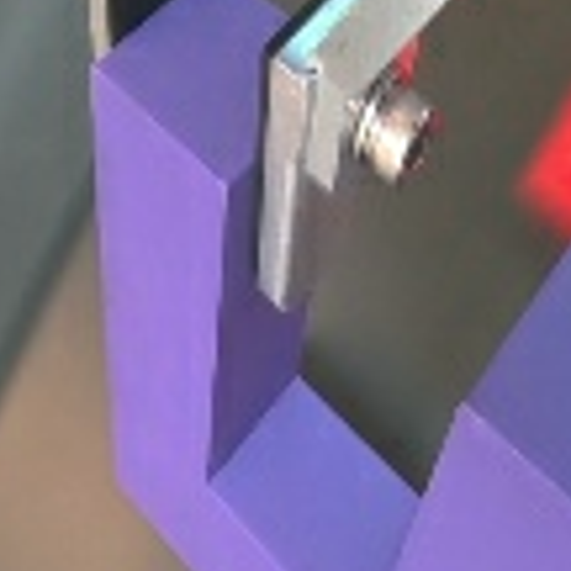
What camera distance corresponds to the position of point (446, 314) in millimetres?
424

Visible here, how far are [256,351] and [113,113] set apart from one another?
45 mm

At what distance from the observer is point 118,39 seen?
0.139m

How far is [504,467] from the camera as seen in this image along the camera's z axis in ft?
0.356

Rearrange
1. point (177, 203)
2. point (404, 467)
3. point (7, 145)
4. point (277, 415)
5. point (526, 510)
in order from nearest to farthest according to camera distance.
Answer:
1. point (526, 510)
2. point (177, 203)
3. point (277, 415)
4. point (404, 467)
5. point (7, 145)

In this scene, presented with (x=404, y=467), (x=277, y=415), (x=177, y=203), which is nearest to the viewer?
(x=177, y=203)

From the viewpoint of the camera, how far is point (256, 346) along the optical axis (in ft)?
0.516

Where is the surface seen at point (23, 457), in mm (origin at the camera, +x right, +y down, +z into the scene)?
(-166, 82, 503)

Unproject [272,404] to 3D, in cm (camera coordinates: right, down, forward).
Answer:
(-0.3, 2.0, 18.0)

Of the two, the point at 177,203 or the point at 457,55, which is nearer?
the point at 177,203

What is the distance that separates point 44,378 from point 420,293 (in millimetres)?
233

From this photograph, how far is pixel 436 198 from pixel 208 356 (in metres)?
0.302

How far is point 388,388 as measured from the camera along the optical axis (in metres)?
0.431

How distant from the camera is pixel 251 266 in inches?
5.54

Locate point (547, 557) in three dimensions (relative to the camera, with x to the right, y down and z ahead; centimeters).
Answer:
(3.3, 2.7, 11.0)

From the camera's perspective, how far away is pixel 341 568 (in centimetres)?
16.3

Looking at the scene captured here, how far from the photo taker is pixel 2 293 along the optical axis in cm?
49.5

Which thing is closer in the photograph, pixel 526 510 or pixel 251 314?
pixel 526 510

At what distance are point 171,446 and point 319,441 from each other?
0.032 meters

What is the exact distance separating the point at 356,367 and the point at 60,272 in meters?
0.192

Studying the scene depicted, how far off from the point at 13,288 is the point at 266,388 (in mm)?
363

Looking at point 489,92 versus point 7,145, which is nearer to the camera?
point 489,92

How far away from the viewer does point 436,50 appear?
437 millimetres
